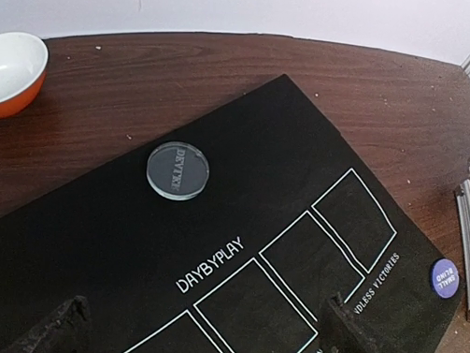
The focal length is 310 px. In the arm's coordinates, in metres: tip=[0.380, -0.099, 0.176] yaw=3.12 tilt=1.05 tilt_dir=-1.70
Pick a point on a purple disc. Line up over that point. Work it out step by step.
Purple disc: at (445, 272)
Where the gripper would land: (170, 337)
Gap right in the image ≈ 0.308 m
Gap up in the image ≈ 0.037 m
Image right, in the arm's axes = (cos(yaw), sin(yaw)) = (cos(3.12), sin(3.12)) = (-1.000, 0.022)
Image up, in the arm's axes = (-sin(yaw), cos(yaw)) = (-0.022, -1.000)
Move = gap right × image right + gap up × image up = 0.308 × (-1.000, 0.022) + 0.037 × (-0.022, -1.000) = (-0.309, -0.030) m
Goal = tip + move = (0.380, -0.099) + (-0.309, -0.030) = (0.071, -0.129) m
Length of the move = √((-0.309)² + (-0.030)²) = 0.310 m
Lined up to begin with (within 0.02 m)? 0.310 ≥ 0.02, so no
